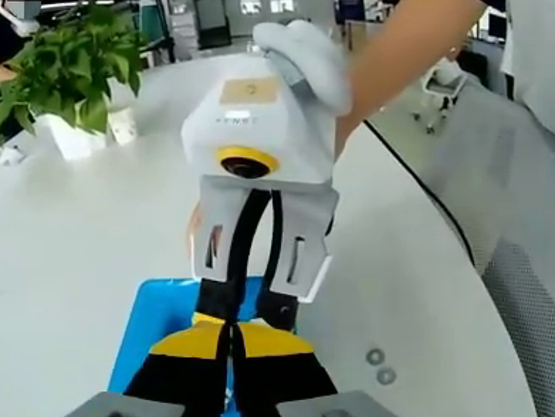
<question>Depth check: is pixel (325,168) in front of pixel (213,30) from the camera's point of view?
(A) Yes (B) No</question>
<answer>(A)</answer>
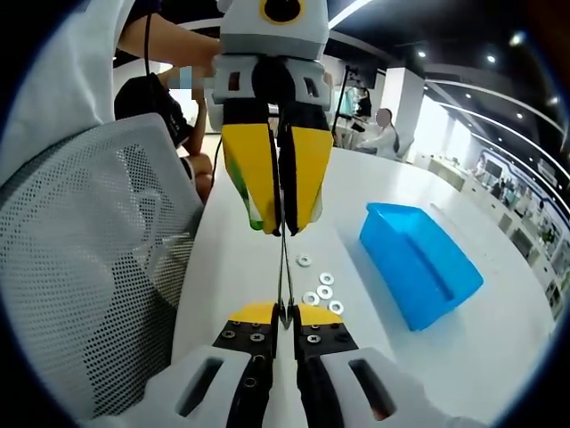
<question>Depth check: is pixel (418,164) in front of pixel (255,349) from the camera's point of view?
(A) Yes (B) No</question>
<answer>(B)</answer>
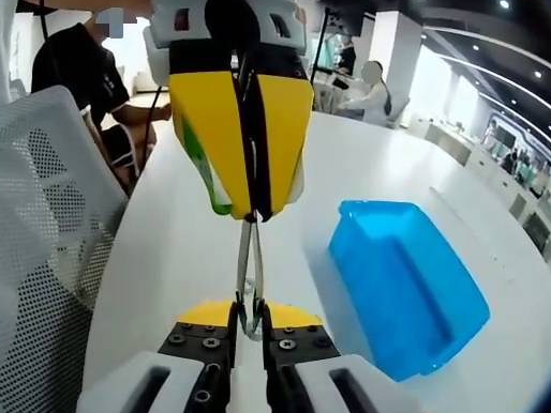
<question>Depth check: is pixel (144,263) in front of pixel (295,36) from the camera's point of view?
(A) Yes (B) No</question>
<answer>(B)</answer>
